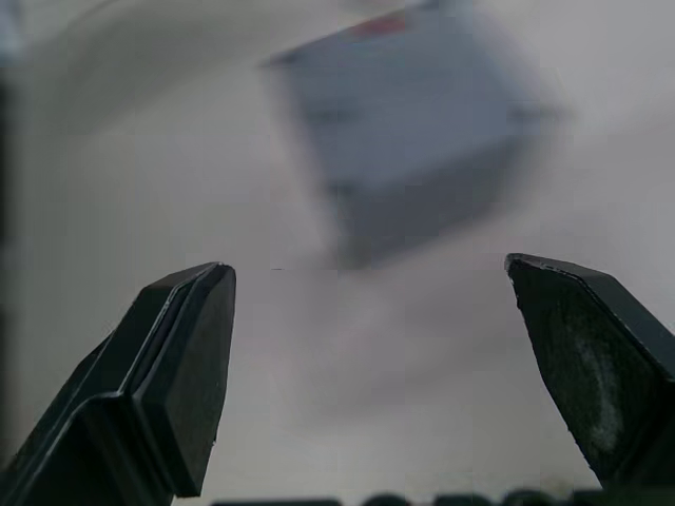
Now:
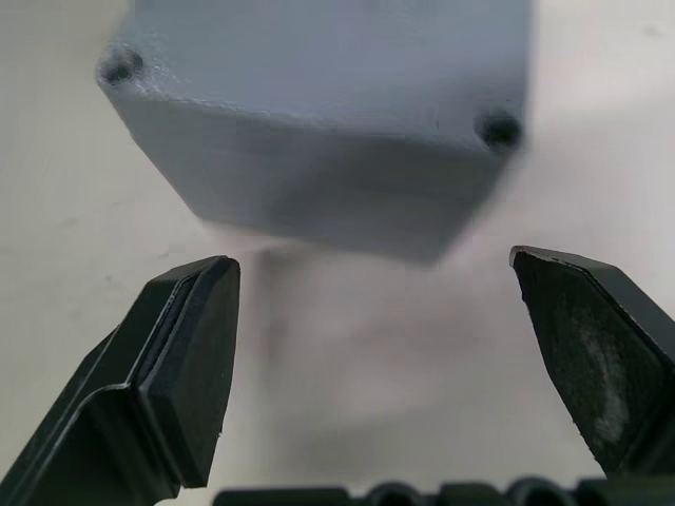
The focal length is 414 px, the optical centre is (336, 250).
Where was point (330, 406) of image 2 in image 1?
[400, 355]
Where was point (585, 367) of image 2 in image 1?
on the gripper
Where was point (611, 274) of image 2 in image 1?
on the gripper
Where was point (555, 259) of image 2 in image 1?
on the gripper
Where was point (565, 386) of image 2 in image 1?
on the gripper
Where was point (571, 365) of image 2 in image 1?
on the gripper
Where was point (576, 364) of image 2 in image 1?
on the gripper
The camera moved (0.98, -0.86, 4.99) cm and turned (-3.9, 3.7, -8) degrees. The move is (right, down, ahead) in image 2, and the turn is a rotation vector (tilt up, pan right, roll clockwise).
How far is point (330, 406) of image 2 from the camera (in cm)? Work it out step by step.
In image 1: (400, 355)
Lens distortion: small
With the camera's turn undone = (400, 355) rotated by (3.9, -3.7, 8) degrees = (359, 331)
Parallax in y = 331 − 406 = -75 px
Pixels from centre = 331 − 250 = 81 px
Depth = (focal length × move down − pixels from centre × move ahead) ÷ parallax = (414 × (-0.86) − 81 × 4.99) ÷ (-75) = (-356.04 − 404.19) ÷ (-75) = -760.23 ÷ (-75) = 10.1 cm
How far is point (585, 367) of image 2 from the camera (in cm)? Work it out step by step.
In image 1: it moves with the camera, so can't triangulate
Depth by eye ≈ 7.3 cm
